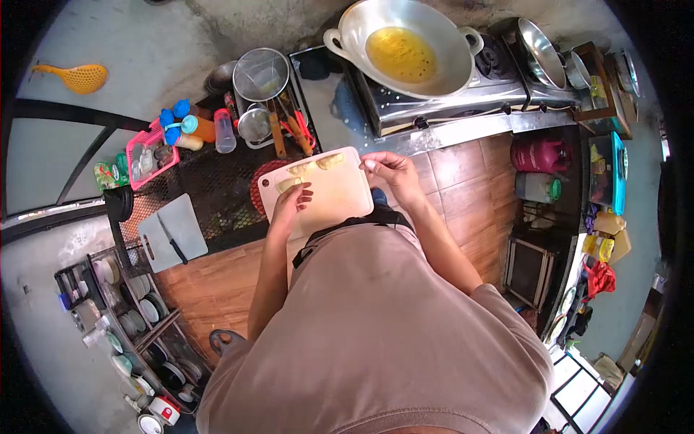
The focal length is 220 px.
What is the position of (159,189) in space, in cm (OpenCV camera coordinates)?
(-74.5, -10.1, 71.2)

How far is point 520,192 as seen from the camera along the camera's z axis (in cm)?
132.4

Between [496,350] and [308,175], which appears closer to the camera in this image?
[496,350]

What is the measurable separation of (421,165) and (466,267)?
4.054 feet

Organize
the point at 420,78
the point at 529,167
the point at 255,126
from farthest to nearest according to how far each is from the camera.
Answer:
the point at 529,167 > the point at 255,126 > the point at 420,78

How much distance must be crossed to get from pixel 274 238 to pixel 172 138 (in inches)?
18.42

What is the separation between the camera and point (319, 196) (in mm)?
706

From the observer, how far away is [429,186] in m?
1.495

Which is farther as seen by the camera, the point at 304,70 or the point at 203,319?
the point at 203,319

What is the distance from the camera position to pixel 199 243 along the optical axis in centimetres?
71.4

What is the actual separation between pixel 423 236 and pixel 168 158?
2.940 ft

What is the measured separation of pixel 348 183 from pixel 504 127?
0.707 m

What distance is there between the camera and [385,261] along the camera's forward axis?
0.329 meters

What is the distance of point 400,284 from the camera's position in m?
0.273

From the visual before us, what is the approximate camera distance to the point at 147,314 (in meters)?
1.196

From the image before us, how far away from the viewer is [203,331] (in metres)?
1.533

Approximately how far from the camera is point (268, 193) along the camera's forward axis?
2.352ft

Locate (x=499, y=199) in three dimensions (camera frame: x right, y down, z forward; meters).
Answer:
(1.331, -0.108, 1.445)

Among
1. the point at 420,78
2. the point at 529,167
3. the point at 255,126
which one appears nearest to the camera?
the point at 420,78

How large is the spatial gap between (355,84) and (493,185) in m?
1.418

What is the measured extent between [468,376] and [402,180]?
0.338 meters

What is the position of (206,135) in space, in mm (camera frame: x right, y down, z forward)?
(-432, -259, 618)

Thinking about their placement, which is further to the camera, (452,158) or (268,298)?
(452,158)
